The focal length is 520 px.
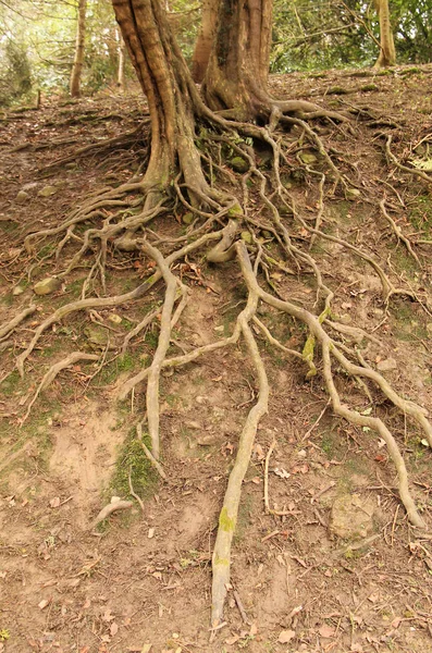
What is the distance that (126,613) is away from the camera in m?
3.54

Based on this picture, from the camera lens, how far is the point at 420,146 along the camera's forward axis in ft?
23.2

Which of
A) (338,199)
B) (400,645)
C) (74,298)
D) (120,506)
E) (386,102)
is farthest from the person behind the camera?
(386,102)

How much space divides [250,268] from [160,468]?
85.1 inches

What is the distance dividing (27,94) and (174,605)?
1321 centimetres

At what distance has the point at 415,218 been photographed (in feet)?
21.2

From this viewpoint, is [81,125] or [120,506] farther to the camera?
[81,125]

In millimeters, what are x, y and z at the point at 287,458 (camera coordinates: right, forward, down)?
(595, 4332, 1096)

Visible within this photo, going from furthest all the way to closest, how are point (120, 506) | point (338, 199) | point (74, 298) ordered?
point (338, 199)
point (74, 298)
point (120, 506)

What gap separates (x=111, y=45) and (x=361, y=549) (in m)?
15.4

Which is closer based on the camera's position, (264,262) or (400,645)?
(400,645)

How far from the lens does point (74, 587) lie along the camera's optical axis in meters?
3.67

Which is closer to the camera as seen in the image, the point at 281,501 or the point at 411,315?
the point at 281,501

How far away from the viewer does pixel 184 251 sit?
5398 millimetres

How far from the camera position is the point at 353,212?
645cm

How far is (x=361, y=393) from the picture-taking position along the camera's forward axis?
4734 millimetres

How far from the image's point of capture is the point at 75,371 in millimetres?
4828

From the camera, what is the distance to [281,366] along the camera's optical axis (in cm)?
491

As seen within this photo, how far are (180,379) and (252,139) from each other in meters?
3.70

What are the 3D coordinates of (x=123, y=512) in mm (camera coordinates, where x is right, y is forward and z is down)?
(-712, 4023, 1428)

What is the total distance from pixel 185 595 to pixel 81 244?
3.87 meters

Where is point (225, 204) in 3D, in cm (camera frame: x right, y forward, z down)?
(11, 580, -136)

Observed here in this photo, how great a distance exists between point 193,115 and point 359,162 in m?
2.28
